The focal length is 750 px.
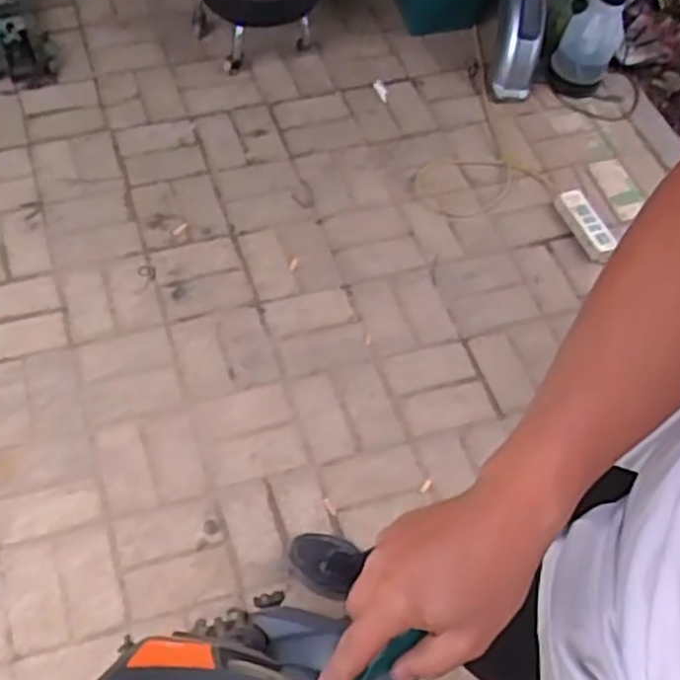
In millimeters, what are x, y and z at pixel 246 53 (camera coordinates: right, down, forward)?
(-246, -712, 1966)

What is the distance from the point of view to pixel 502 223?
1791 mm

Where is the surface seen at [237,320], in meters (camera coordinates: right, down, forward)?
(-0.217, -0.036, 1.548)

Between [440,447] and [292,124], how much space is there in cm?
88.3

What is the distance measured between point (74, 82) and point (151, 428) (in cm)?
91.2

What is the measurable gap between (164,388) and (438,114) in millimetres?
990

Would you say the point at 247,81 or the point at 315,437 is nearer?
the point at 315,437

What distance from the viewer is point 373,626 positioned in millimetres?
390

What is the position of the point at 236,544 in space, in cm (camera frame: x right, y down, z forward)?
(-18.9, 37.0, 130.9)

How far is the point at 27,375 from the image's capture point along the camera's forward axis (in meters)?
1.434

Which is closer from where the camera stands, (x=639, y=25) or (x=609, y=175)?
(x=609, y=175)

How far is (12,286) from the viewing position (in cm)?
154.3

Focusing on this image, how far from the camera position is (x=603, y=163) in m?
1.903

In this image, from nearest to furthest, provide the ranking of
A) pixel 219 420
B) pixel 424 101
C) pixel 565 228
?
1. pixel 219 420
2. pixel 565 228
3. pixel 424 101

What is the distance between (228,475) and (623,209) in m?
1.111

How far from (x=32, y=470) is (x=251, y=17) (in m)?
1.161

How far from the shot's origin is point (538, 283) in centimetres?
172.0

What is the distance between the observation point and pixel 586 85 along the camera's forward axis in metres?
2.043

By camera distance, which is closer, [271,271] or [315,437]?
[315,437]

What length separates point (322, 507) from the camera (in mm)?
1369

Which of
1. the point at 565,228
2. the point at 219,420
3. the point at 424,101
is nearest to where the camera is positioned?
the point at 219,420

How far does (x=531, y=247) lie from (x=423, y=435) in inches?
21.46

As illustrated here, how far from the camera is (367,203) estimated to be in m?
1.787
